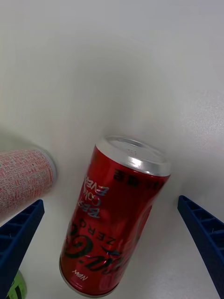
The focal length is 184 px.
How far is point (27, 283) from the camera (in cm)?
22.1
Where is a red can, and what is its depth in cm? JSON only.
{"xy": [114, 220], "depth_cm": 10.5}
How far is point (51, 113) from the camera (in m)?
0.17
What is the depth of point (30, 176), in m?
0.14
